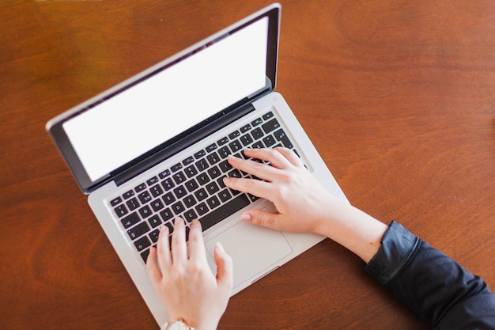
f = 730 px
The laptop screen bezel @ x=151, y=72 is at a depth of 90.2 centimetres.
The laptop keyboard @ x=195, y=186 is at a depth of 104.7 centimetres.
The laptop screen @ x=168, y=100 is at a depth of 98.0 centimetres.
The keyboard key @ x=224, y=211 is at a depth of 104.4 centimetres.
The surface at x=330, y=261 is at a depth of 105.5 centimetres.
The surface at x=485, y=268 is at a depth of 106.2 centimetres.
